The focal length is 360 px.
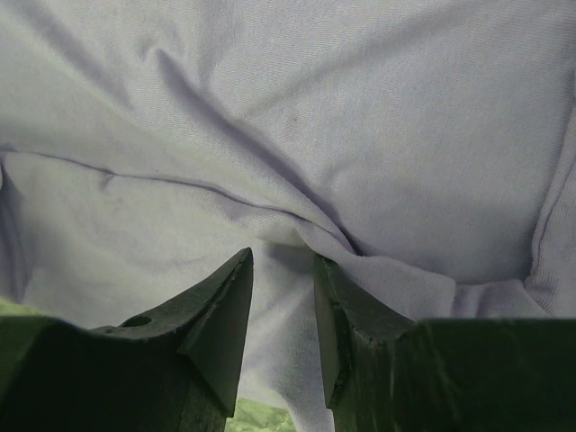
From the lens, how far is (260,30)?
0.14 meters

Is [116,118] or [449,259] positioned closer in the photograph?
[449,259]

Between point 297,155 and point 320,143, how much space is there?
0.01 meters

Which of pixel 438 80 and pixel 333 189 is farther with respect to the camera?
pixel 333 189

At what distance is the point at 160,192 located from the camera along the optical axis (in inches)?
6.93

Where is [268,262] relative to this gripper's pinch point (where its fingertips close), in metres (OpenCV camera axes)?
(-0.007, 0.003, 0.012)

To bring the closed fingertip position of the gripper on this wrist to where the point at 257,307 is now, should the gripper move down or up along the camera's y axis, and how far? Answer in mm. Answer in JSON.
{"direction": "down", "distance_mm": 26}

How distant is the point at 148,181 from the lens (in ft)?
0.58

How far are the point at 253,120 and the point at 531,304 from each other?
0.12 meters

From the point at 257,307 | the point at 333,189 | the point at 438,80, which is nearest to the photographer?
the point at 438,80

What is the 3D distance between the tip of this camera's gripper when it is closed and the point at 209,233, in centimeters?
4.2

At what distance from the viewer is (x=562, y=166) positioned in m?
0.11

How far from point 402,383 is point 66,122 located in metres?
0.21

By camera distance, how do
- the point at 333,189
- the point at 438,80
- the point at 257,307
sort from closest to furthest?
the point at 438,80, the point at 333,189, the point at 257,307

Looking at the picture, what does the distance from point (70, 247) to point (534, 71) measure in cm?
24.4

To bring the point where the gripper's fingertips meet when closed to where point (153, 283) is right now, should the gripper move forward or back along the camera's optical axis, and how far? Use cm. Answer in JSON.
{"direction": "forward", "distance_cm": 4.5}

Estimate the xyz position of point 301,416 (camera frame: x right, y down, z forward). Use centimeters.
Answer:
(0.3, 8.6, 14.9)

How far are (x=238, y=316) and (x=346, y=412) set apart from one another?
56 mm

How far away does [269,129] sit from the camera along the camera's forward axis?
0.478ft

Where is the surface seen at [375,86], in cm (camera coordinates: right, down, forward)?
(2.9, -4.5, 12.5)

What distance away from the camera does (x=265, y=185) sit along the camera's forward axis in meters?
0.15

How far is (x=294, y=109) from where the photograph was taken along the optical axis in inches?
5.48

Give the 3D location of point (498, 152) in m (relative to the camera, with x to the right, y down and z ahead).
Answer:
(0.068, -0.020, 0.117)

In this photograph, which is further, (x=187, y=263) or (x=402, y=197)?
(x=187, y=263)

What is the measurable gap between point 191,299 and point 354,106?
0.286 ft

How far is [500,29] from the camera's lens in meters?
0.11

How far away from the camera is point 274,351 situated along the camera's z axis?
16.1 cm
